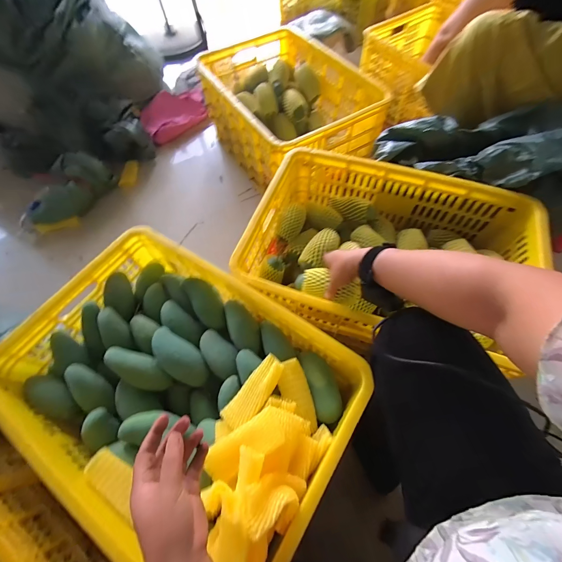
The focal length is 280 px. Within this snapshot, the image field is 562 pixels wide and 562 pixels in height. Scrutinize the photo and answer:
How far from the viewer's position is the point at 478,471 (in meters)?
0.344

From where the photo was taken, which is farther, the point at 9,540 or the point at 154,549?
the point at 9,540

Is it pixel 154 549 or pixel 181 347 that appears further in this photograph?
pixel 181 347

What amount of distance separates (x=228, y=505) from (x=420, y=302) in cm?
35.8

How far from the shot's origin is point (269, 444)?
1.340 ft

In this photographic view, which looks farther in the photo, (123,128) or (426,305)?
(123,128)

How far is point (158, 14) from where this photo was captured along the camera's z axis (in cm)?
164.4

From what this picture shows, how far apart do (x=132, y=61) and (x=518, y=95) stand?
146.0 centimetres

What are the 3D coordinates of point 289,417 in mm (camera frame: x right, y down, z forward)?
(14, 213, 432)

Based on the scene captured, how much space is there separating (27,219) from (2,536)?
3.342 ft

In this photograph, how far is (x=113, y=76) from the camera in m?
1.192

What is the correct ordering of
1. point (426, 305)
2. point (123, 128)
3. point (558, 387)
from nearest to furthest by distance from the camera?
point (558, 387)
point (426, 305)
point (123, 128)

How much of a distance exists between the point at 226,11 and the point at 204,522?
2.443 metres

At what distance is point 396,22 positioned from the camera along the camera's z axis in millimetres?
1254

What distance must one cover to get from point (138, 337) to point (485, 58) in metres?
1.051

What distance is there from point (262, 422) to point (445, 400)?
261 mm

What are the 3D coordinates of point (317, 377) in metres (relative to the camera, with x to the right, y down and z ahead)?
(0.068, 0.178, 0.511)

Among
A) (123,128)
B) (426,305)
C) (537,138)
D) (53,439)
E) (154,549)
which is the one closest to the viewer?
(154,549)

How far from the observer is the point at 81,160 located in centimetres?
103.8

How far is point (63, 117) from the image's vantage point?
1.035 metres

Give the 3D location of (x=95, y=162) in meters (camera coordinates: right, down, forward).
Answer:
(-0.716, -0.458, 1.064)

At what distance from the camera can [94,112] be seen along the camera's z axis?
1.070m

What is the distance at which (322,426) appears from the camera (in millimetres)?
470
